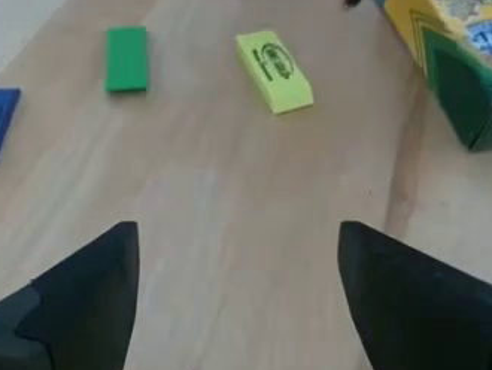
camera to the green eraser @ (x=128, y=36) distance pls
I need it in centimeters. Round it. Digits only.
24
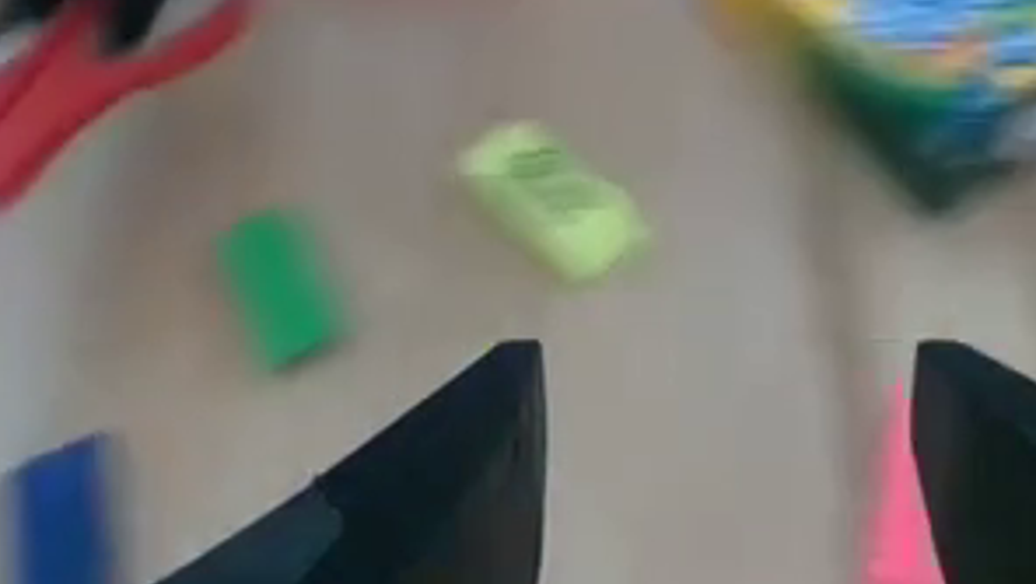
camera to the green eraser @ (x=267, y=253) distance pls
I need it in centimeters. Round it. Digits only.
28
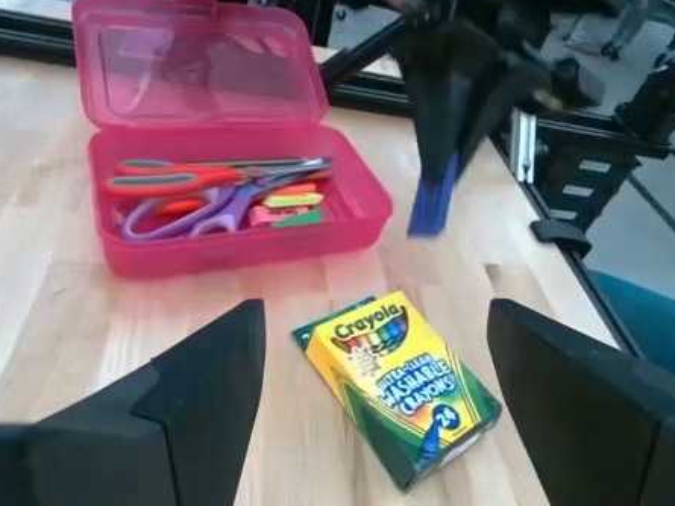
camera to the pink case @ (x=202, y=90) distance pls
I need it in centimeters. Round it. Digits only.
44
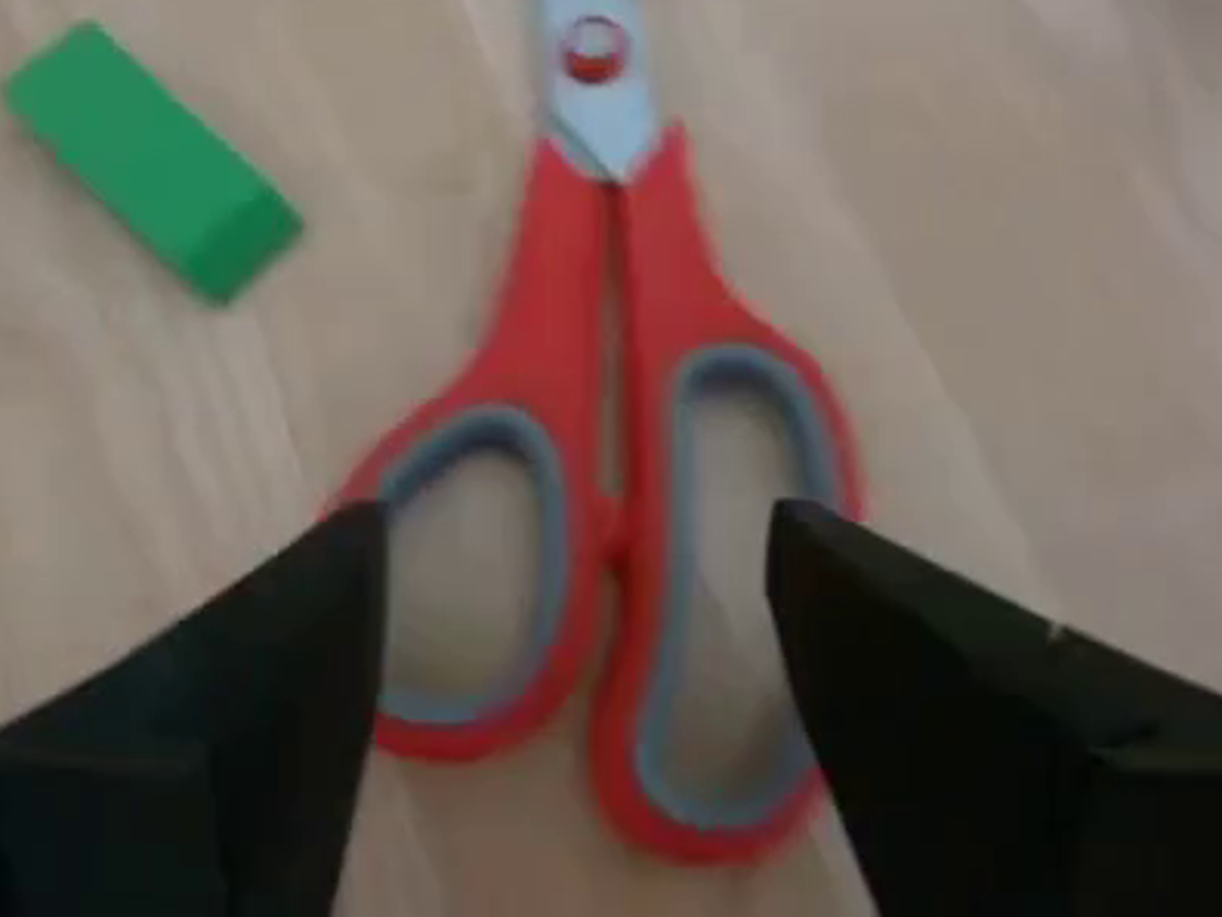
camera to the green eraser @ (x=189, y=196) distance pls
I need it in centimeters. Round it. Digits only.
15
